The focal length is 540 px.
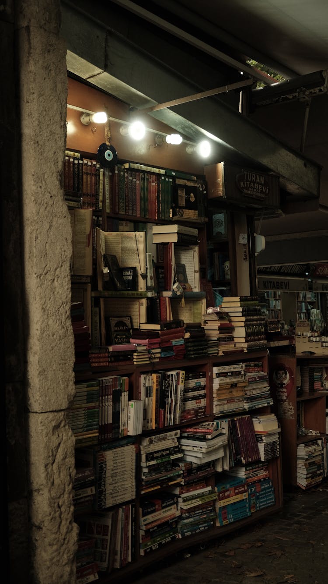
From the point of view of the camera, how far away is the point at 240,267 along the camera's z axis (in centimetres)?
604

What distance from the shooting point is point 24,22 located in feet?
8.15

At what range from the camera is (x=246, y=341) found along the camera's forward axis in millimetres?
4637

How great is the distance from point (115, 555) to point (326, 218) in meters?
8.72

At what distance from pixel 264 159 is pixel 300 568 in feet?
12.4

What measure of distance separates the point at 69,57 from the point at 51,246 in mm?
1716

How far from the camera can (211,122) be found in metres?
4.80

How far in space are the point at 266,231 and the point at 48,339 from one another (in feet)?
34.1

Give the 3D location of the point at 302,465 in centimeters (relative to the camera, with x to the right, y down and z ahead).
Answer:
(136, 171, 527)

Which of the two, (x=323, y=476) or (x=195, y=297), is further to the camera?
(x=323, y=476)

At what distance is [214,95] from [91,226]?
6.55ft

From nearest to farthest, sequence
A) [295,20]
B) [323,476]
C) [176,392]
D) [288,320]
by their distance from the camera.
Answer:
[176,392]
[295,20]
[323,476]
[288,320]

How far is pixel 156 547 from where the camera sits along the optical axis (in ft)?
11.9

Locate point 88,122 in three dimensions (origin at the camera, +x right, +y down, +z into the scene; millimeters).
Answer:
(-592, -1340, 4234)

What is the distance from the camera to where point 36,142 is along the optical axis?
2471 mm

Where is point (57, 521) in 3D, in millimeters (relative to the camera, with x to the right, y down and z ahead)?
(-493, 1054, 2471)

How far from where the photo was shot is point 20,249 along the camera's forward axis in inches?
98.3

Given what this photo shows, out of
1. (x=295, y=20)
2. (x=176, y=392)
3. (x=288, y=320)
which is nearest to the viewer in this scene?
(x=176, y=392)

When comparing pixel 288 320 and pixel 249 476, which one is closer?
pixel 249 476

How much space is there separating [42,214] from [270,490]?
337 centimetres

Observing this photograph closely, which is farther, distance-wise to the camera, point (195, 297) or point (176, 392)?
point (195, 297)

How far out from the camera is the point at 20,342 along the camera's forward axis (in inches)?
96.9

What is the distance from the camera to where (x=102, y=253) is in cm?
402
